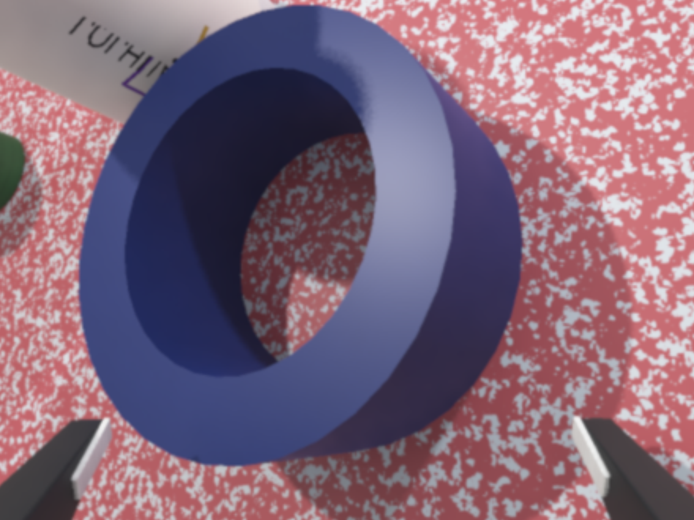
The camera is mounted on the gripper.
left or right of the gripper, the roll of tape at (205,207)? Answer: Left.
Is the gripper more to the left than point (224,98) is? Answer: No.
Distance from the jaw tips to the roll of tape along the approach axis? Answer: 3.0 inches.
